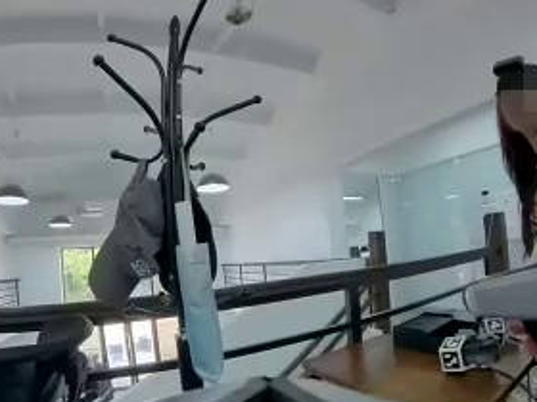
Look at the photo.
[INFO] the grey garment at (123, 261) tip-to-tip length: 25 centimeters
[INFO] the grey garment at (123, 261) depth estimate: 51 centimeters
